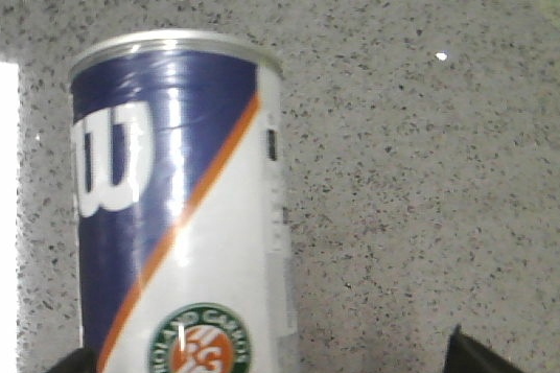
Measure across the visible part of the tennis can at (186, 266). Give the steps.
Physical span ≈ 5.2 cm
Edge pixels: (80, 271), (289, 263)
Span in pixels = sqrt((289 - 80)^2 + (271 - 263)^2) = 209 px
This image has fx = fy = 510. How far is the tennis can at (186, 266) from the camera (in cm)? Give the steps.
Depth = focal length * physical span / span in pixels = 510 * 5.2 / 209 = 12.7 cm
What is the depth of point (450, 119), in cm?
26.2
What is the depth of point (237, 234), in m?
0.122
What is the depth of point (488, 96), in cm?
27.0
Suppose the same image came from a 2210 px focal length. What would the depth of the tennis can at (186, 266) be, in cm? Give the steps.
Depth = focal length * physical span / span in pixels = 2210 * 5.2 / 209 = 55.0 cm
